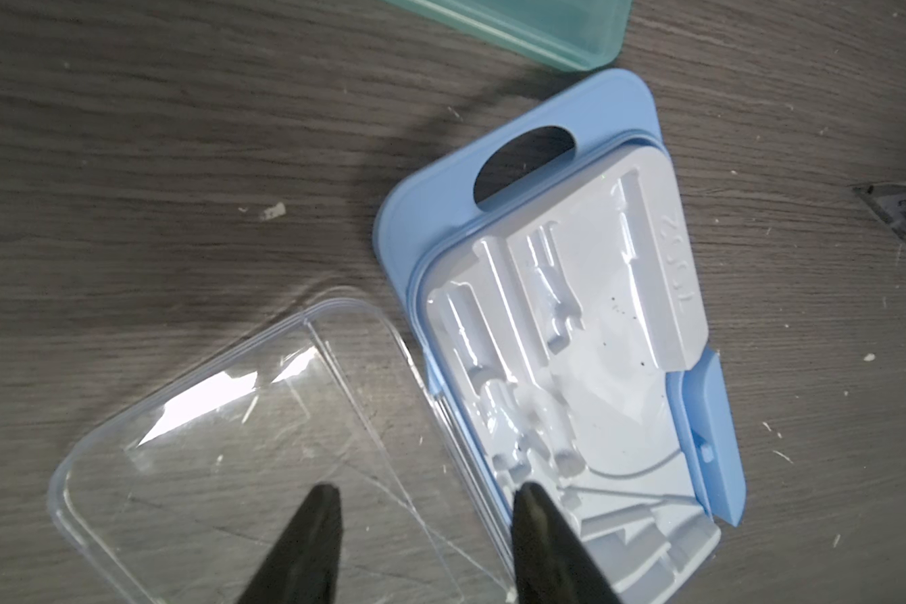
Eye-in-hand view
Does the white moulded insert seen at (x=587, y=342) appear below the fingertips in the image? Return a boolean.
false
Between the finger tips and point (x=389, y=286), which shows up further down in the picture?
the finger tips
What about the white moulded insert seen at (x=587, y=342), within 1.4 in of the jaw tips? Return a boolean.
false
